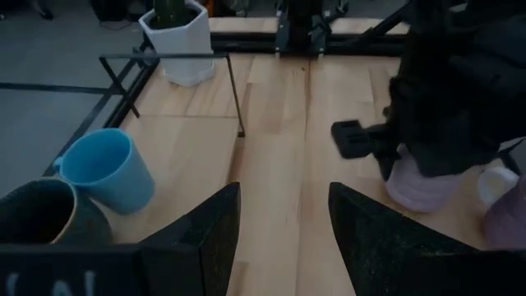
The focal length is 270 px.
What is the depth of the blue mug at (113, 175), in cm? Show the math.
Real size ≈ 12.4 cm
Edge pixels: (78, 139), (144, 206)
Apparent size = √((144 − 78)² + (206 − 139)²) = 94 px
Depth = focal length × real size ÷ apparent size = 270 × 12.4 ÷ 94 = 35.6 cm
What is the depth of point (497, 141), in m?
0.214
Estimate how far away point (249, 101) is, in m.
0.587
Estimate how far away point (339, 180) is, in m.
0.452
